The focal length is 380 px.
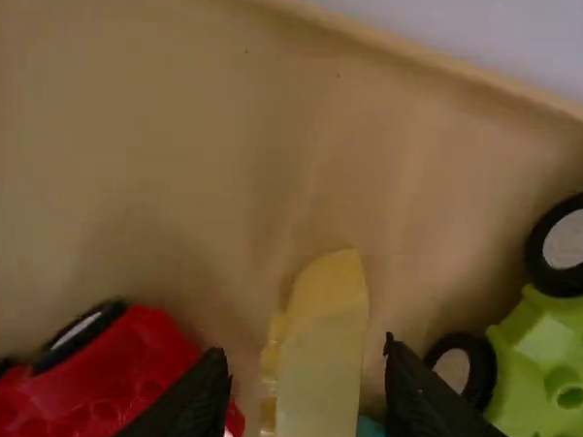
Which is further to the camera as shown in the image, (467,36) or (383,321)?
(383,321)

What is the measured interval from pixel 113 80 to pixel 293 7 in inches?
2.00

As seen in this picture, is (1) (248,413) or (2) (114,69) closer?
(2) (114,69)

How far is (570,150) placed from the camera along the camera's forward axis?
94mm

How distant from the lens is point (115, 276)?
120mm

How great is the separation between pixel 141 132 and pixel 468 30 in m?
0.089

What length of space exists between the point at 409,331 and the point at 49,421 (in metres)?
0.105

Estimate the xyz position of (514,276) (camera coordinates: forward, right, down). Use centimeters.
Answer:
(10.4, 6.3, 1.6)

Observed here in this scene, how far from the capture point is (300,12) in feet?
0.295

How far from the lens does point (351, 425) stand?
0.081 metres

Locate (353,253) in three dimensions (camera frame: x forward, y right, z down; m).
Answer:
(0.109, 0.018, 0.010)

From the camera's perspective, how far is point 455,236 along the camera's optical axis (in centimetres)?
10.6

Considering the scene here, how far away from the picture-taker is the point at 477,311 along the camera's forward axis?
10.8cm

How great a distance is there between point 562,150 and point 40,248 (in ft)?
0.501

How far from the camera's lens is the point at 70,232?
117mm

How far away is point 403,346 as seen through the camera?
3.41 inches

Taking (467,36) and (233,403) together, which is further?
(233,403)

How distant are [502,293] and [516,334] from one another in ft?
0.054

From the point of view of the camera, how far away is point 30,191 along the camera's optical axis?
0.376 feet

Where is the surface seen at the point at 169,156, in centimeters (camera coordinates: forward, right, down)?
(10.7, -3.4, -1.7)

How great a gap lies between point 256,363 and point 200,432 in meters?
0.053
